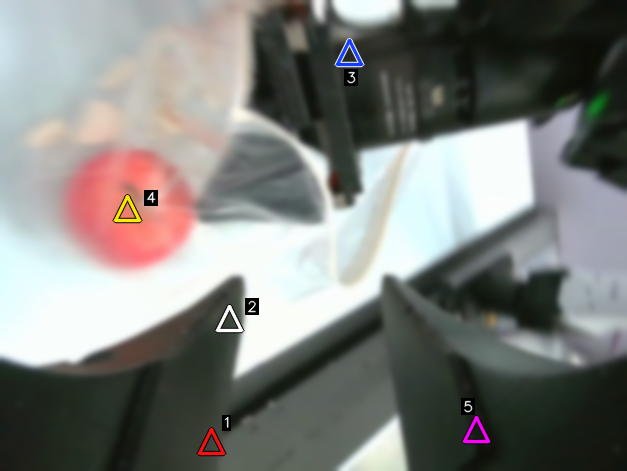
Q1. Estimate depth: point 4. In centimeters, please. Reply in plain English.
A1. 27.5 cm.

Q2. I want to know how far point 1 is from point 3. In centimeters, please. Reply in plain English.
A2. Roughly 14.8 cm in a straight line.

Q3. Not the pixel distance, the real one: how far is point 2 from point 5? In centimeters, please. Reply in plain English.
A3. About 8.0 cm apart.

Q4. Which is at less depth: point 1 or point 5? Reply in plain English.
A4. That would be point 5.

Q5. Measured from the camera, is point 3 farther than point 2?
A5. Yep.

